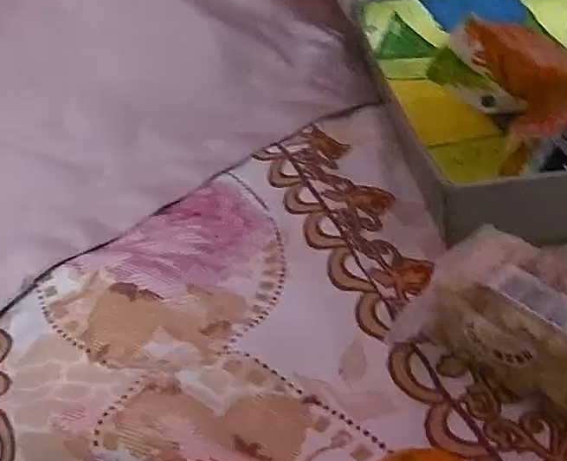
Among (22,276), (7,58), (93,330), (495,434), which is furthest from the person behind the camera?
(7,58)

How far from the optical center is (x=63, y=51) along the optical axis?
36.1 centimetres

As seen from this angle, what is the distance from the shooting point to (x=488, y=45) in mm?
277

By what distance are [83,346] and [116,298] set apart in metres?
0.025

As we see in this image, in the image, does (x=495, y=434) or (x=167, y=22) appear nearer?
(x=495, y=434)

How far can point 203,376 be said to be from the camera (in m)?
0.202

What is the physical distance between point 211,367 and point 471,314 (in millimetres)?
85

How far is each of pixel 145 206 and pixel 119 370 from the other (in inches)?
3.89

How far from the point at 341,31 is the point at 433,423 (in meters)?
0.308

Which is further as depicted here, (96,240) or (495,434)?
(96,240)

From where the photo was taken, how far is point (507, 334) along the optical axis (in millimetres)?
176

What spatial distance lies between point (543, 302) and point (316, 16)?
30.5 centimetres

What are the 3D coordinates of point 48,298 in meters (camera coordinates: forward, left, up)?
(0.242, 0.094, -0.024)

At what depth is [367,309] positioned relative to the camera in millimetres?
222

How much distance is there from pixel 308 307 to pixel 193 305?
0.138 ft

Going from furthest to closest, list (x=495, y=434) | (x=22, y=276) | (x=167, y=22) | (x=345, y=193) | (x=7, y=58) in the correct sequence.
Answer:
(x=167, y=22) → (x=7, y=58) → (x=345, y=193) → (x=22, y=276) → (x=495, y=434)

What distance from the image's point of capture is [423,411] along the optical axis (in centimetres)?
18.6

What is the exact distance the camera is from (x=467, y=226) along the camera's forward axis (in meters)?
0.235

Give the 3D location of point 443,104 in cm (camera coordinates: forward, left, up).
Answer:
(34.0, -8.5, 7.1)

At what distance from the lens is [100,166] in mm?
322

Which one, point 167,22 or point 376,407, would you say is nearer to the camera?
point 376,407

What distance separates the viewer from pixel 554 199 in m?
0.229

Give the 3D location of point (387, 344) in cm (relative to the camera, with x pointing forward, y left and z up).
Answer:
(20.8, -3.4, -3.8)
